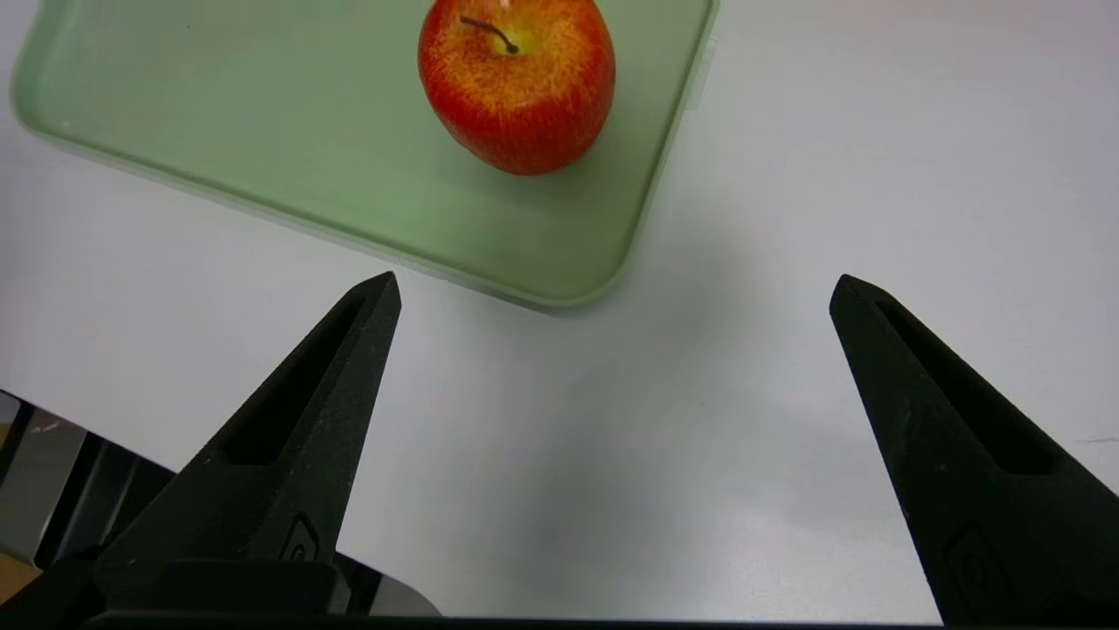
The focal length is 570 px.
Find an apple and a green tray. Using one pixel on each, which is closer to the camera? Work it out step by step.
Apple: pixel (514, 53), depth: about 21.0 cm
Green tray: pixel (250, 97), depth: about 30.9 cm
Comparison: 21.0 < 30.9
Closer: apple
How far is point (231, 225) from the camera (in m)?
0.304
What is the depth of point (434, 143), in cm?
28.5
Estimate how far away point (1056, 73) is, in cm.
23.8
